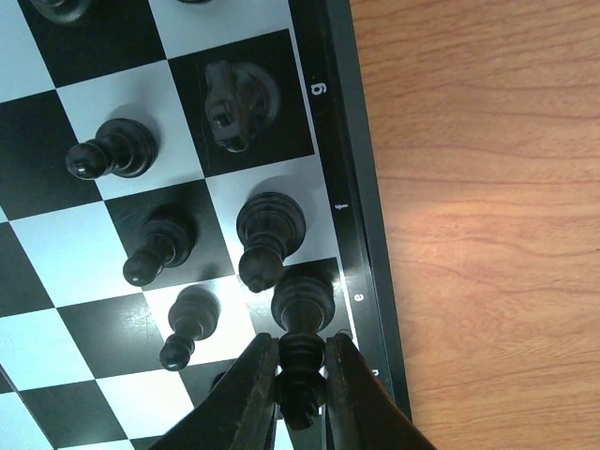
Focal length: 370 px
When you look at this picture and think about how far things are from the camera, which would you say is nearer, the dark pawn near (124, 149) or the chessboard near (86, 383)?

the dark pawn

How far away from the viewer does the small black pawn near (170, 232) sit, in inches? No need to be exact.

4 inches

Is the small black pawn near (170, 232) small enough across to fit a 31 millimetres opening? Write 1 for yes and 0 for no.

1

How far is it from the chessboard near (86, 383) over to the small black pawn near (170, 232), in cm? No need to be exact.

8 centimetres

